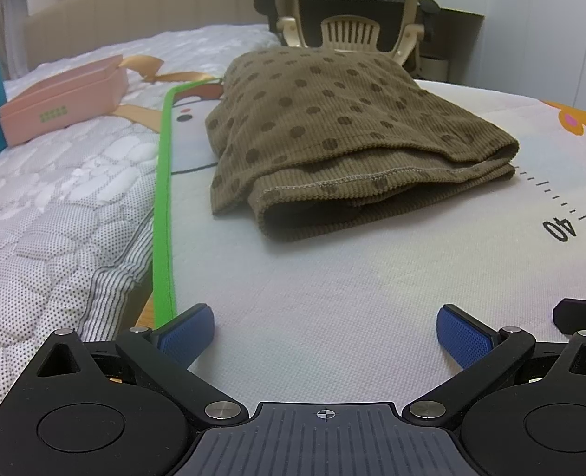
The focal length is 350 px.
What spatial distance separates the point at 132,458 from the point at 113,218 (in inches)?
8.79

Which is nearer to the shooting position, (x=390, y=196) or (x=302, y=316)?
(x=302, y=316)

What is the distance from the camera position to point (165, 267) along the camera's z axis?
18.0cm

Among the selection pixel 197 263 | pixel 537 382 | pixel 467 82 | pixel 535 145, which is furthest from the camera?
pixel 467 82

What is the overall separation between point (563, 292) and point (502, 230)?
0.060m

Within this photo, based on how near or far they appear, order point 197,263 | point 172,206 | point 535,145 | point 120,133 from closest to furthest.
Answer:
point 197,263 → point 172,206 → point 535,145 → point 120,133

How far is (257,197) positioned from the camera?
18.9 centimetres

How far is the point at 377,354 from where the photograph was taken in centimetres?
14.0

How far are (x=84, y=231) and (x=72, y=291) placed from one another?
0.060 meters

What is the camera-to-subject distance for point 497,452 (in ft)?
0.144

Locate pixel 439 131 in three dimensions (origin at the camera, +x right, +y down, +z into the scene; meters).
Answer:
(0.115, -0.085, 0.249)

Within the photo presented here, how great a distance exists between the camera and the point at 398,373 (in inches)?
5.19

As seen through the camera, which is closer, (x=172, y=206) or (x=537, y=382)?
(x=537, y=382)

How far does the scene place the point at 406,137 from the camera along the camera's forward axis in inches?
8.51

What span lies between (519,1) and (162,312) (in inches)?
57.74

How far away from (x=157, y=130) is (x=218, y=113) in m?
0.112

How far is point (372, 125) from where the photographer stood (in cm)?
21.5

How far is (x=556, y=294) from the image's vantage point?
152 millimetres

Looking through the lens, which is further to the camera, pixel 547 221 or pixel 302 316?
pixel 547 221

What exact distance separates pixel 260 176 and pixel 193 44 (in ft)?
2.908

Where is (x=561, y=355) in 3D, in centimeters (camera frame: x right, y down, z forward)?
(6.9, 3.2, 6.6)

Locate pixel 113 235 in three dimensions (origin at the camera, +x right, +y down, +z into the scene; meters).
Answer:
(-0.129, -0.001, 0.224)

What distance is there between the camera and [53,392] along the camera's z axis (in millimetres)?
60
